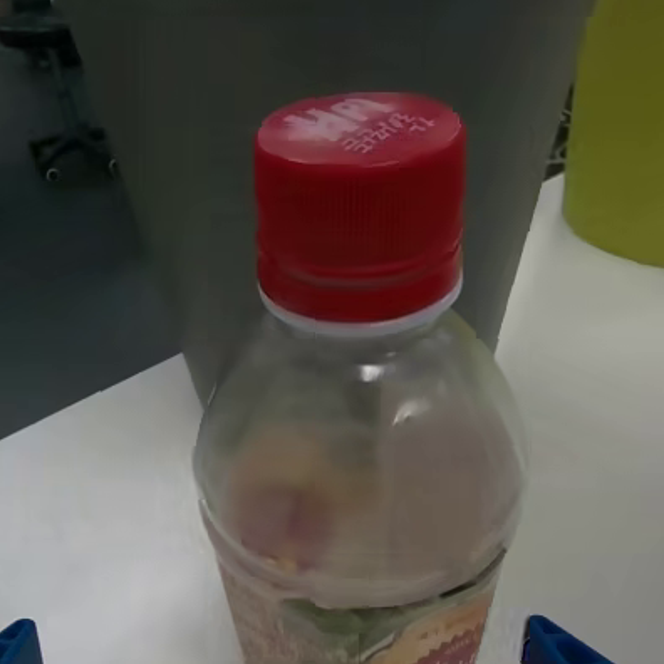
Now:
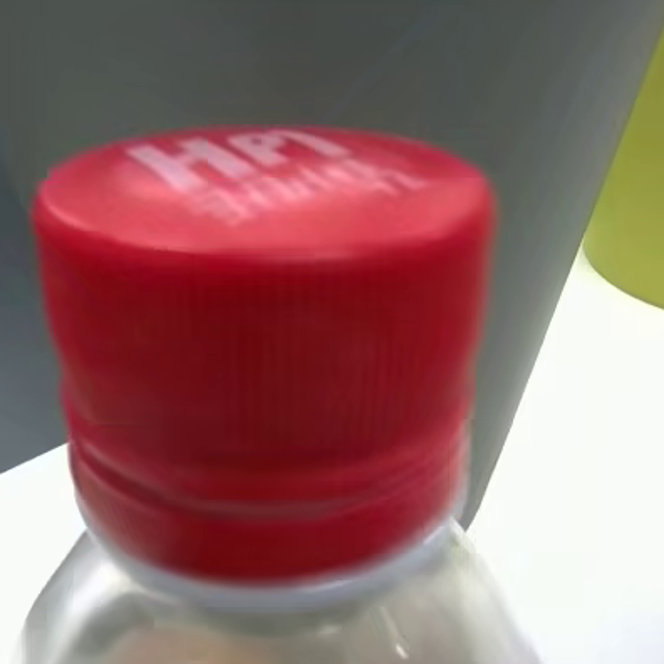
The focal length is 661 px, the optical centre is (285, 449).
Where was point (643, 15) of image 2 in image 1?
out of view
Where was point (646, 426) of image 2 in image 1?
[612, 351]
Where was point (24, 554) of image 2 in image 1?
[90, 466]
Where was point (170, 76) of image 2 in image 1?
[247, 45]
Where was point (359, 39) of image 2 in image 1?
[376, 17]
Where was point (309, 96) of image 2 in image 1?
[342, 57]
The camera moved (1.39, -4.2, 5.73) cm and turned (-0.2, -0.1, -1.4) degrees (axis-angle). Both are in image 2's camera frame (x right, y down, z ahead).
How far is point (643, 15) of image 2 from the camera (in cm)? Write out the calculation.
In image 1: out of view, so can't triangulate
Depth ~ 13.6 cm
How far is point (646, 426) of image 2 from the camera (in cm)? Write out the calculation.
In image 1: (612, 351)
Lens distortion: small
Corrected for the turn = (612, 351) rotated by (0.2, 0.1, 1.4) degrees = (616, 357)
Disparity in y = 357 - 426 = -69 px
Pixels from centre = 357 - 449 = -92 px
Depth = (focal length * move down - pixels from centre * move ahead) / disparity = (661 * (-4.2) - (-92) * 5.73) / (-69) = (-2776.2 - (-527.16)) / (-69) = -2249.04 / (-69) = 32.6 cm
